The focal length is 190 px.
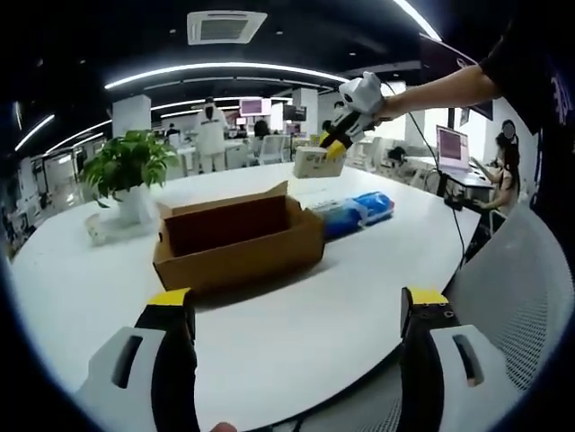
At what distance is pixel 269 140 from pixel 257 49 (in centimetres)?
255.0

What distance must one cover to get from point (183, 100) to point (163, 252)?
22.673ft

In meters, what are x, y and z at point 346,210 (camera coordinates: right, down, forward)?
(0.121, 0.003, 0.444)

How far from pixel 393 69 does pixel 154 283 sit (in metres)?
5.370

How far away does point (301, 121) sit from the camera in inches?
153.02

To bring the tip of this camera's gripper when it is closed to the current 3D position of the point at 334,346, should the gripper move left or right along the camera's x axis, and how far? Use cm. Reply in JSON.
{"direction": "right", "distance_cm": 5.3}

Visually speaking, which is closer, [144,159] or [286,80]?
[144,159]

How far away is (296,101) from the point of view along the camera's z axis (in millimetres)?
6179

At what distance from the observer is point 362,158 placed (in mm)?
2445

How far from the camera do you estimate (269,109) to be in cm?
332.8

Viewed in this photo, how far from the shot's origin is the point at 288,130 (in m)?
3.870

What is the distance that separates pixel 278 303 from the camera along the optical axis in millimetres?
267

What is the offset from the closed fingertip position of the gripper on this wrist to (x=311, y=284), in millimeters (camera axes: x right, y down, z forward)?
(29, 78, 181)

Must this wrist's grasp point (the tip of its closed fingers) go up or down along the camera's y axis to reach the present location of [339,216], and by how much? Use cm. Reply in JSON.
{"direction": "up", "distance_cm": 3.3}

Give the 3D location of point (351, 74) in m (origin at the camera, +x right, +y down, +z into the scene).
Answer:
(1.636, -3.915, 4.373)

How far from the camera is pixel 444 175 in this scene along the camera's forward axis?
29.03 inches

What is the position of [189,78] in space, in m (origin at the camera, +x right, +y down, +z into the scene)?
(-2.936, -3.579, 3.726)

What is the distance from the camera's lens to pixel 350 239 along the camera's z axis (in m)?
0.432

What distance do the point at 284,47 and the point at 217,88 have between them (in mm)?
3094

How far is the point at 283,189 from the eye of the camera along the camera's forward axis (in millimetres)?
473

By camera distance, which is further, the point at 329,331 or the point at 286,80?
the point at 286,80

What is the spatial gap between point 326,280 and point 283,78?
638.4 cm

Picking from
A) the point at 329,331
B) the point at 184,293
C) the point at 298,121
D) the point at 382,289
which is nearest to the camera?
the point at 184,293

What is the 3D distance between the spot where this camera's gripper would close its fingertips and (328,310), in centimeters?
17.3

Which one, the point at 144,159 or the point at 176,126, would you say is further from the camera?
the point at 176,126

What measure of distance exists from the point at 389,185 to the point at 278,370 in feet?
2.917

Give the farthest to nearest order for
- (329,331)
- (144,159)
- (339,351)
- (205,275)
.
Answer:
(144,159), (205,275), (329,331), (339,351)
